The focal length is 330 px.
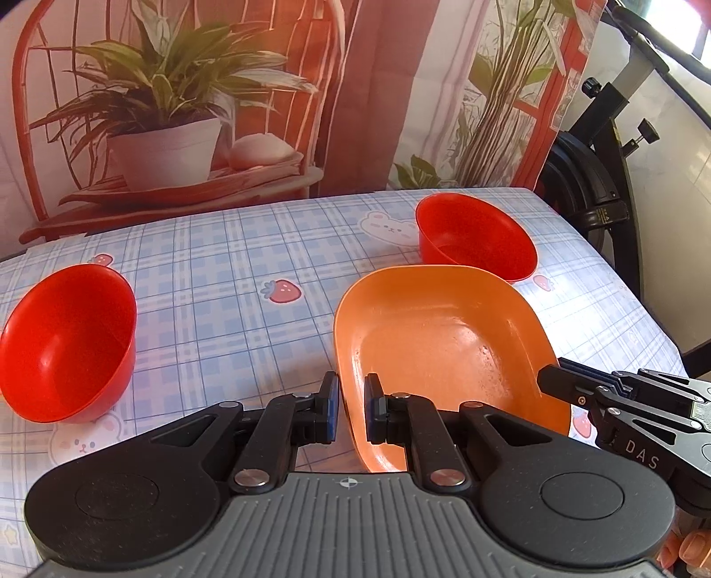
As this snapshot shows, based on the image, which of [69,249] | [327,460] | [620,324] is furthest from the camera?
[620,324]

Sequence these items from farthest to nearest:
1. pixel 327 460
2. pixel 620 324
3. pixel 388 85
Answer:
1. pixel 388 85
2. pixel 620 324
3. pixel 327 460

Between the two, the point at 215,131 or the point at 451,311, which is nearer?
the point at 451,311

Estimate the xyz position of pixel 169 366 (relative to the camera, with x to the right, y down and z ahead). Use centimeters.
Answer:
(-11.8, 4.4, 19.4)

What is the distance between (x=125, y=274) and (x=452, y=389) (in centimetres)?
26.5

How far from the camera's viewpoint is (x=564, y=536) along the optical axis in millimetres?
36

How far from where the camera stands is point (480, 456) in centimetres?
7.1

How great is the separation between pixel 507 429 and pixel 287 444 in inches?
2.26

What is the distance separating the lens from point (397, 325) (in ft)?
0.658

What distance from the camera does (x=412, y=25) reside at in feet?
0.980

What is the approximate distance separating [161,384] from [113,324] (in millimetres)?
57

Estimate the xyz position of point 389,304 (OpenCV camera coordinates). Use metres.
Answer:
(0.024, 0.003, 0.200)

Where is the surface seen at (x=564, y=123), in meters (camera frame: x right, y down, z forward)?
(0.489, -0.399, 0.562)

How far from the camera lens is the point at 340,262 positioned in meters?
0.280

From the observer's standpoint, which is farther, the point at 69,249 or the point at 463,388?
the point at 69,249

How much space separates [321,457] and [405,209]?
0.270 meters

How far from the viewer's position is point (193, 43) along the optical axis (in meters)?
0.236

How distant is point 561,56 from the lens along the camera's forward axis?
37.2cm

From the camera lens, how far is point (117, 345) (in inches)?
7.48

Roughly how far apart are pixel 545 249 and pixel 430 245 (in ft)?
0.701

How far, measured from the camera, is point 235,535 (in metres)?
0.042

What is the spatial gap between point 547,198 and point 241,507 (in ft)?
2.849

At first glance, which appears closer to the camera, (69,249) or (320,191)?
(69,249)
